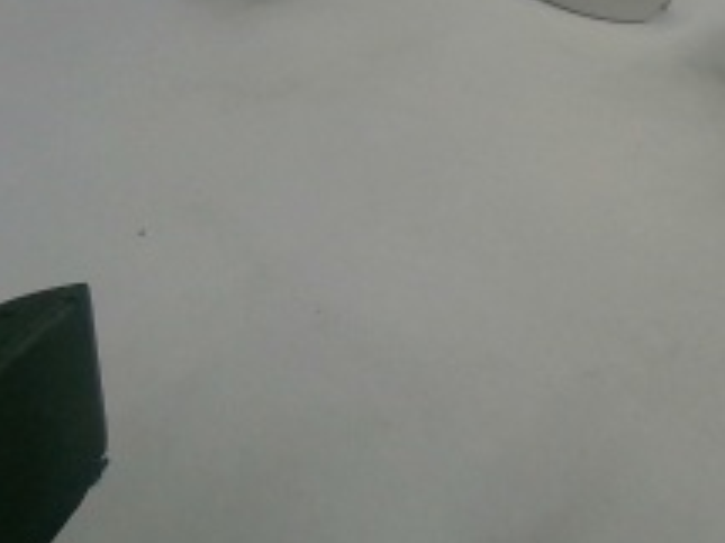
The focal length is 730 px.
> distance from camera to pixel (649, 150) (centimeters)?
30.1 centimeters
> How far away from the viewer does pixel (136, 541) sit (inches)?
6.1 inches
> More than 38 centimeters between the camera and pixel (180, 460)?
no
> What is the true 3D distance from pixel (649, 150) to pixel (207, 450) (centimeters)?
22.2 centimeters
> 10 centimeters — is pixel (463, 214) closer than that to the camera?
no
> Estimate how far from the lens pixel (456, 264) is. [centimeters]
23.2 centimeters
